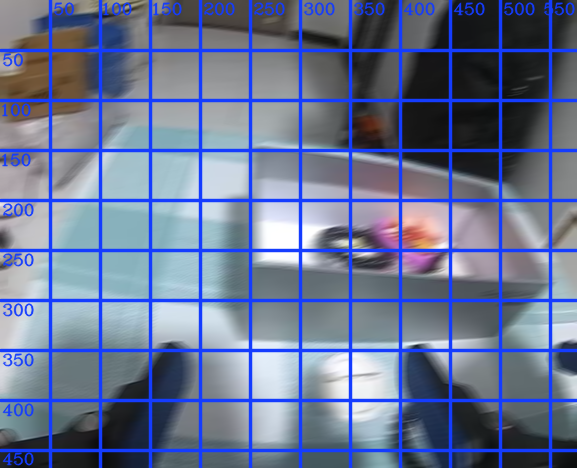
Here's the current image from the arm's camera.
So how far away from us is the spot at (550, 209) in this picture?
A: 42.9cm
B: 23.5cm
A
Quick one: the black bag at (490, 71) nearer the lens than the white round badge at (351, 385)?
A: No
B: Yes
A
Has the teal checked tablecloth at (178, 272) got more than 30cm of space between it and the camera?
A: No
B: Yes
A
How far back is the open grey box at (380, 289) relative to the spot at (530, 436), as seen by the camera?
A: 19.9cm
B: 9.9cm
B
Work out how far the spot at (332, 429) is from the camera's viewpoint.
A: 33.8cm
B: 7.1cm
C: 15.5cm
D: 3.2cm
C
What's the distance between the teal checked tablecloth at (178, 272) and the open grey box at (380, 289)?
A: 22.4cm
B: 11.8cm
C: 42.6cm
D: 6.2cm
B
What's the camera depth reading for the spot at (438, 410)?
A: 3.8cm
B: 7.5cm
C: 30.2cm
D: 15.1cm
B
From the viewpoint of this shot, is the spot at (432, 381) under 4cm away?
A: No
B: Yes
A
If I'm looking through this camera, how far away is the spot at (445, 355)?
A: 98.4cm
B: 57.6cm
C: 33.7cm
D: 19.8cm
D
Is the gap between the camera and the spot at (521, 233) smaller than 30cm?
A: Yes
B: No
A
